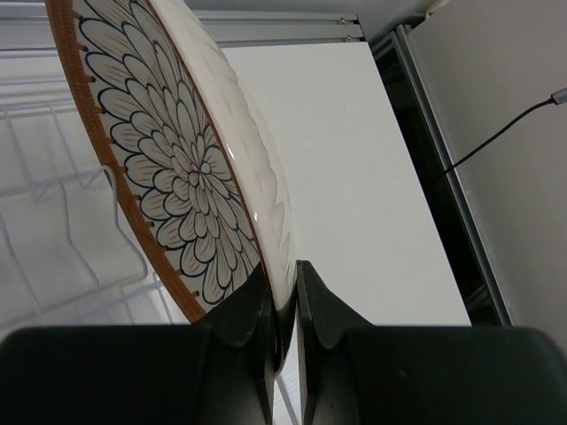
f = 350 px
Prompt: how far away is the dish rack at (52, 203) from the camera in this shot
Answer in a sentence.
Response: The dish rack at (52, 203) sits about 28.5 centimetres away.

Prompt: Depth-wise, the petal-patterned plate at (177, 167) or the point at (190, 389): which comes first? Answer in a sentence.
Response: The point at (190, 389) is closest.

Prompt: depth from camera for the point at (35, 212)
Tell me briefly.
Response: About 27.8 centimetres from the camera.

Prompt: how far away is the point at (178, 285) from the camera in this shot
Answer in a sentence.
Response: The camera is 22.1 centimetres from the point at (178, 285).

